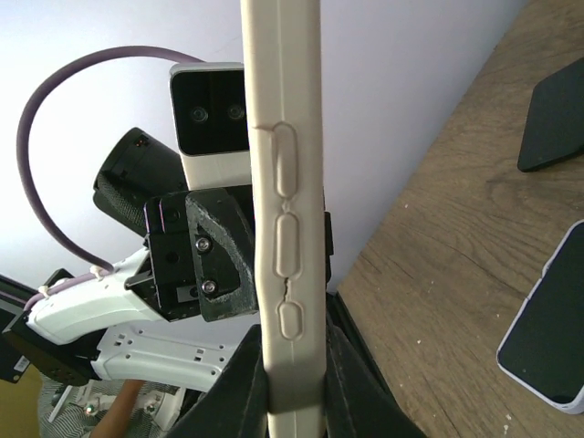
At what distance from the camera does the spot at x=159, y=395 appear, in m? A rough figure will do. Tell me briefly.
About 1.31 m.
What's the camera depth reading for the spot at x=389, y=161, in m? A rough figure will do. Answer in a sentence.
I'd estimate 0.72 m.
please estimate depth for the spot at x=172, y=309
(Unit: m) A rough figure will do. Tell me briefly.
Close to 0.20 m.
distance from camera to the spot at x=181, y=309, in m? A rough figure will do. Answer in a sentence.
I'd estimate 0.20 m.
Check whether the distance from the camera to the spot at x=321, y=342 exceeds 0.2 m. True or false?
false
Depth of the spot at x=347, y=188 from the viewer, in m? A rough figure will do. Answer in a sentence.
That's 0.73 m.
